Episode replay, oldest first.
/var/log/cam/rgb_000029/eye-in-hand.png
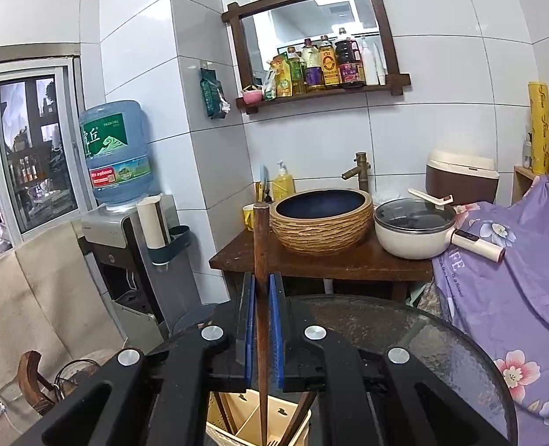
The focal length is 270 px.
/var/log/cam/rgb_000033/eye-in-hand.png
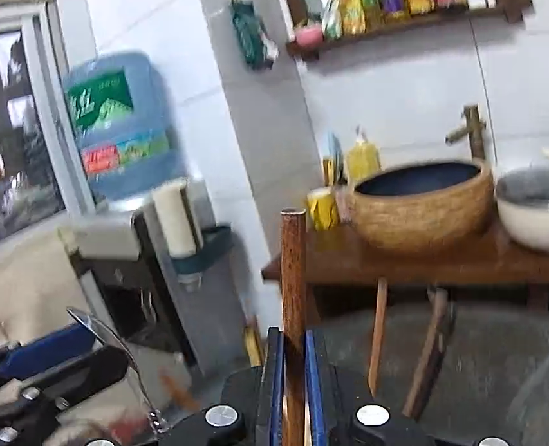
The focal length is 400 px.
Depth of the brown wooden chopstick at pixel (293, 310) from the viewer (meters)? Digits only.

0.125

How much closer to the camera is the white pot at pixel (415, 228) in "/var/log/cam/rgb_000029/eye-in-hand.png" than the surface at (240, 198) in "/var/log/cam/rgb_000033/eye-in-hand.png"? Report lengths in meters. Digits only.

0.375

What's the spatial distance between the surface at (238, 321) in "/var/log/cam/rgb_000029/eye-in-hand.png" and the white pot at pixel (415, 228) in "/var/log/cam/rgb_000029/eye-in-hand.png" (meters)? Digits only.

0.759

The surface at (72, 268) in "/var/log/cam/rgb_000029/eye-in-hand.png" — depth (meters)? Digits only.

0.915

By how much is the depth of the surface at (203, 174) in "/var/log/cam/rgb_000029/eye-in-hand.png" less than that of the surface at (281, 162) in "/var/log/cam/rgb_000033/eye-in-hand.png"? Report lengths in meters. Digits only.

0.177

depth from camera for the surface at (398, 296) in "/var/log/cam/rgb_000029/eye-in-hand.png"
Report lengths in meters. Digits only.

0.799

